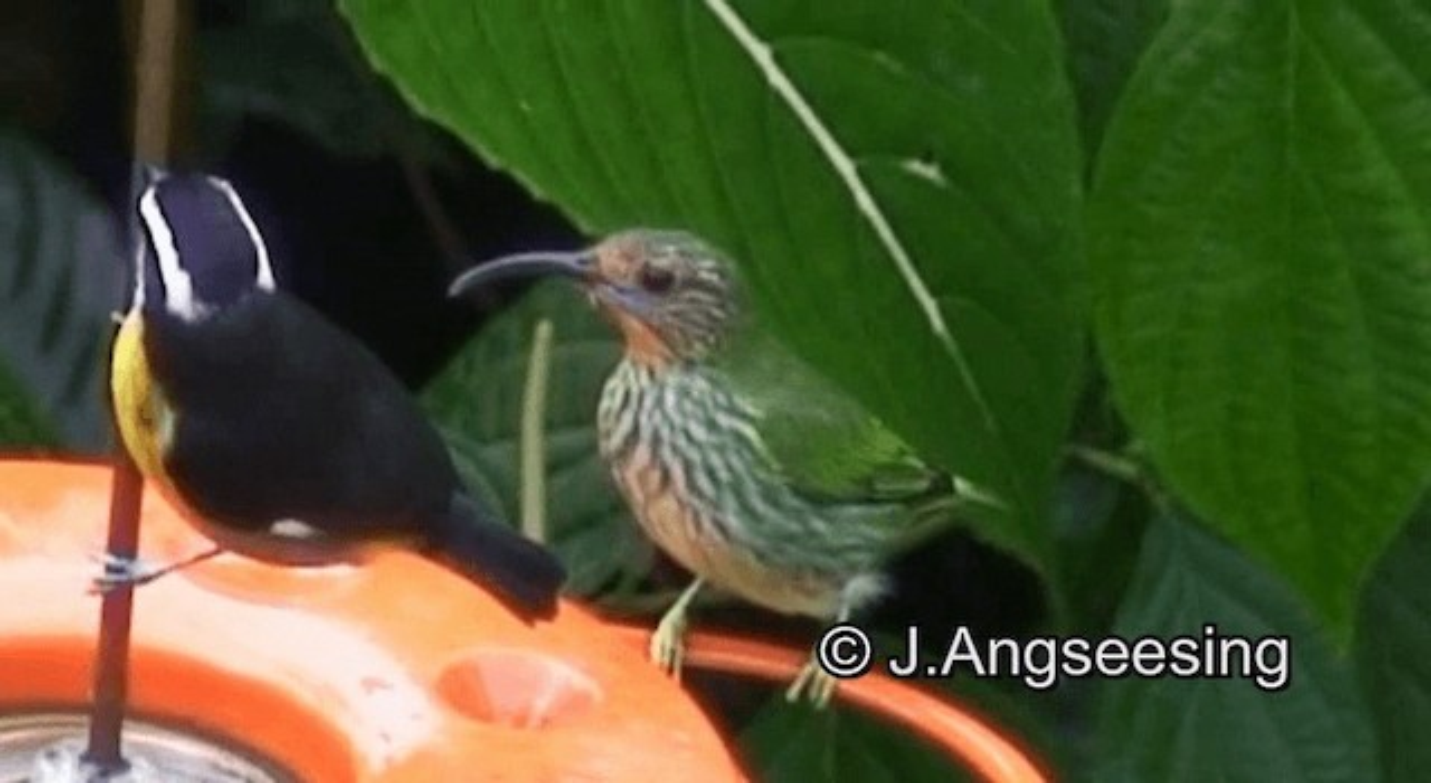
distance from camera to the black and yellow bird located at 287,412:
735 mm.
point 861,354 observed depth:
886 mm.
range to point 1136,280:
913 mm.
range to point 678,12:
893 mm.
